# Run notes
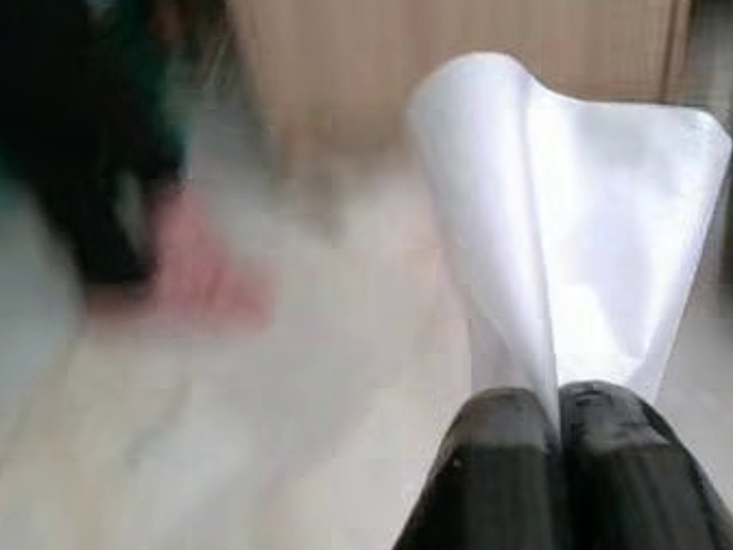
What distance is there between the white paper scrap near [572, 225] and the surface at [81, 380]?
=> 38.3 inches
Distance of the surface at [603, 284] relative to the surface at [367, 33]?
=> 41.9 inches
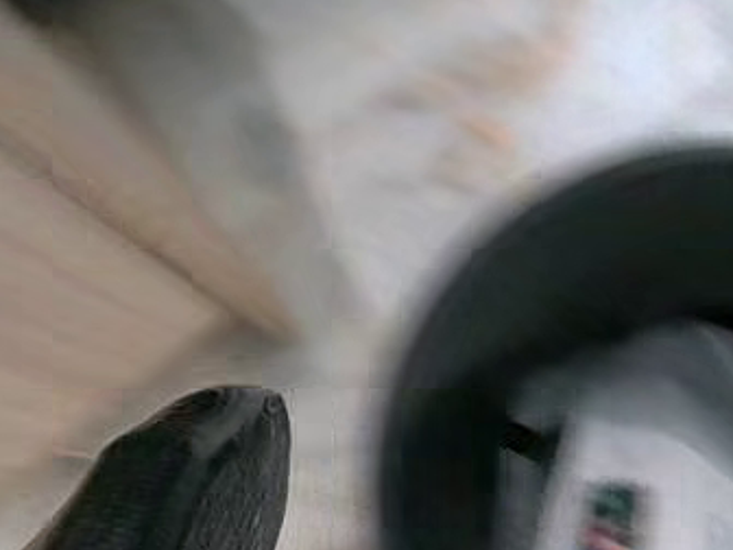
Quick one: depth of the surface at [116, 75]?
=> 33.0 inches
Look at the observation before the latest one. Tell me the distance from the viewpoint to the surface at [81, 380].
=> 40.2 inches
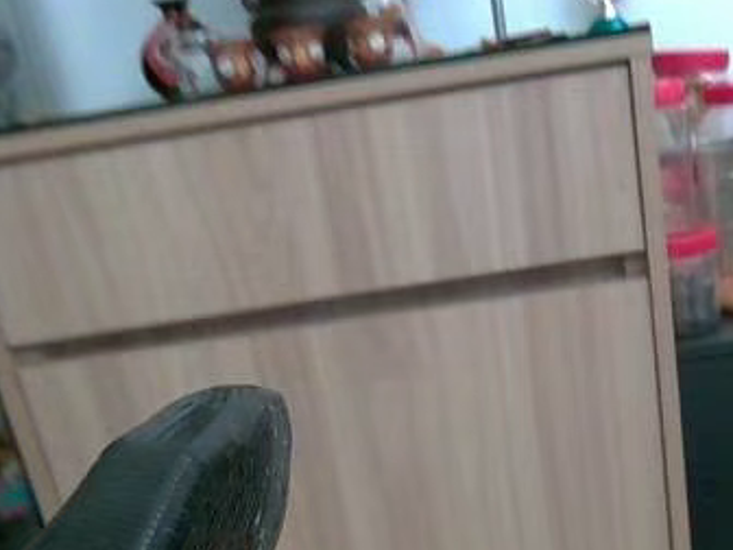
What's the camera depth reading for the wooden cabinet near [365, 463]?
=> 30.2 inches
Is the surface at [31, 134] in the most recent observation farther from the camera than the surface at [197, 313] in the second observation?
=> yes
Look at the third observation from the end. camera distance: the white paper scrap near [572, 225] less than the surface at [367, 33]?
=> yes
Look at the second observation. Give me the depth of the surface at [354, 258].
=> 28.3 inches
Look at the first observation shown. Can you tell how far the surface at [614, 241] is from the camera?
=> 4.7 inches
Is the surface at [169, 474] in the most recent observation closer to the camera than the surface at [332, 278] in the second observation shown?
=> yes
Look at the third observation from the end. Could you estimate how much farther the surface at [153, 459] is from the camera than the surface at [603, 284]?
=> 32.5 inches
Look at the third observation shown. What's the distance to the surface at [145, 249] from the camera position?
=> 29.0 inches
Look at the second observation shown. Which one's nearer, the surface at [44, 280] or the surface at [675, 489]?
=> the surface at [675, 489]
